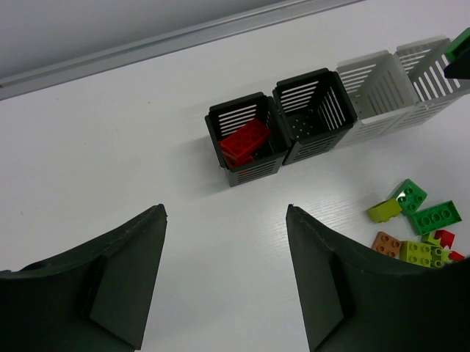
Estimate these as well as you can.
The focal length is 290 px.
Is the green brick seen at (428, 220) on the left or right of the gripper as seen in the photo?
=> right
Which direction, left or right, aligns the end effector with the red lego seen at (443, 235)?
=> right
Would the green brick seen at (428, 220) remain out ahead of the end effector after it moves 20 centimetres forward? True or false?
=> false
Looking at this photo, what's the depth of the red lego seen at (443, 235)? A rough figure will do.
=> 39 centimetres
